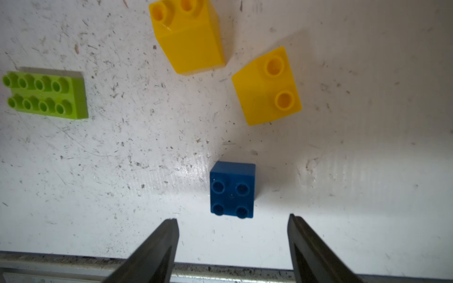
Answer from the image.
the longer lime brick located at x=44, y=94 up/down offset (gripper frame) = 6 cm up
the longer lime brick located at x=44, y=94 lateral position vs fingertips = 15 cm to the left
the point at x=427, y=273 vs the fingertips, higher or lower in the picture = lower
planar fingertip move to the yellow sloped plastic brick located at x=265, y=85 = 2 cm to the right, 7 cm up
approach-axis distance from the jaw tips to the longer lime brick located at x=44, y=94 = 7 cm
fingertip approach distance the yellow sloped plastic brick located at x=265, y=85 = 3 cm
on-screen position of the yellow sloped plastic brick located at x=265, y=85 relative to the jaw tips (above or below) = above
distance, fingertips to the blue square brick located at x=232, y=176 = 3 cm
